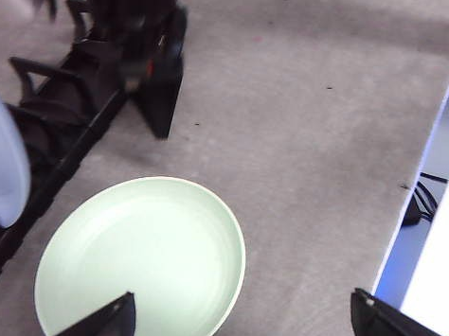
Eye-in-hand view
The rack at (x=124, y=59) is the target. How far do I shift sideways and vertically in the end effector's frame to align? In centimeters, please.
10.8 centimeters to the left, 7.0 centimeters up
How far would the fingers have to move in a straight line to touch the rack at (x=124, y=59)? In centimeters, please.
32.7 centimeters
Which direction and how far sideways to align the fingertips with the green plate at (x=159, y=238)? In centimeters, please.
8.7 centimeters to the left
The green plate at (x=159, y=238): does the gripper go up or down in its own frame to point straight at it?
down
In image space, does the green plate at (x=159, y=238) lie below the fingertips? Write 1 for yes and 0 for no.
0
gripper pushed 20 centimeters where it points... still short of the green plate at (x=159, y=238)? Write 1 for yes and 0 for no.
1
